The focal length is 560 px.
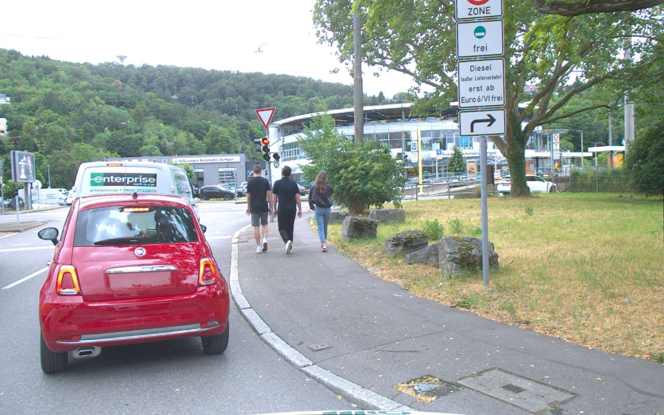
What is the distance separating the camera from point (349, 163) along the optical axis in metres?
19.5

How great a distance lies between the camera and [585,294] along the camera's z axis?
21.5 feet

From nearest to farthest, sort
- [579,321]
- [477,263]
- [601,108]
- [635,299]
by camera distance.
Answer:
[579,321], [635,299], [477,263], [601,108]

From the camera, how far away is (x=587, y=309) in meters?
5.81

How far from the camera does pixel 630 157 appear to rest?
85.6ft

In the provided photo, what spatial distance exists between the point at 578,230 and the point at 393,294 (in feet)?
23.0

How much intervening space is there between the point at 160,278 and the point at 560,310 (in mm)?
4051

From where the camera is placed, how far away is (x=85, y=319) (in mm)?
4489

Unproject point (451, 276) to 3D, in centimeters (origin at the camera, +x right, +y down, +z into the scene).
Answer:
(157, 95, 768)

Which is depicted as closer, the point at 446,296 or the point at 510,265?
the point at 446,296

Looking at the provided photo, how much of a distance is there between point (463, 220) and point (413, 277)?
25.8ft

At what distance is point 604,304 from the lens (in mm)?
6149

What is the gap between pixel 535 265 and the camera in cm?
873

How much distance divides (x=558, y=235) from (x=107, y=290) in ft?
31.5

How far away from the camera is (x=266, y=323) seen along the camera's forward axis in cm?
629

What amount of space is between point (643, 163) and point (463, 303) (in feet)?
76.9

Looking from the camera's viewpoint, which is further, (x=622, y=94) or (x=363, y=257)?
(x=622, y=94)

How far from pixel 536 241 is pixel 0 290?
9659 mm

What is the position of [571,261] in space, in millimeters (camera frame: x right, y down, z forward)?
(3540, 833, 8436)

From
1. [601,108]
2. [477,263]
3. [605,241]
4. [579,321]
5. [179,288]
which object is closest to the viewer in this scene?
[179,288]

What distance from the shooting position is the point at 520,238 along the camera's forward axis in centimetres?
1186

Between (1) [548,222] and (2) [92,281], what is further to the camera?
(1) [548,222]

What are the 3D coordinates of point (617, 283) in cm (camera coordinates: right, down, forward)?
(346, 94, 692)
